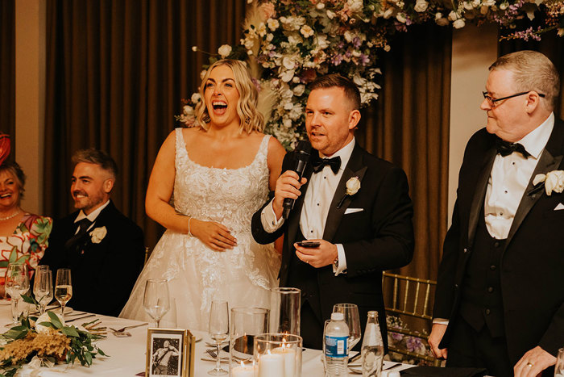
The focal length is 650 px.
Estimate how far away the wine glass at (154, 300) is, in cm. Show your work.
Edge pixels: (157, 279), (157, 327)
Physical size ≈ 15.3 cm
Size in pixels = 327 - 279 = 48 px
Distance from the camera = focal length · physical size / size in pixels = 650 · 15.3 / 48 = 207.2 cm
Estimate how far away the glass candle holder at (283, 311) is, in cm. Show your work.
Edge pixels: (286, 287), (284, 333)
Physical size ≈ 13.7 cm
Size in pixels = √((286 - 284)² + (333 - 287)²) = 46 px
Distance from the camera = focal length · physical size / size in pixels = 650 · 13.7 / 46 = 193.6 cm
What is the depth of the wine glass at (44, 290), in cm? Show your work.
Edge pixels: (39, 265), (42, 314)
Physical size ≈ 19.1 cm
Size in pixels = √((42 - 39)² + (314 - 265)²) = 49 px
Distance from the camera = focal length · physical size / size in pixels = 650 · 19.1 / 49 = 253.4 cm
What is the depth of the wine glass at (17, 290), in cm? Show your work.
Edge pixels: (16, 263), (16, 323)
Physical size ≈ 23.8 cm
Size in pixels = 323 - 263 = 60 px
Distance from the camera = focal length · physical size / size in pixels = 650 · 23.8 / 60 = 257.8 cm
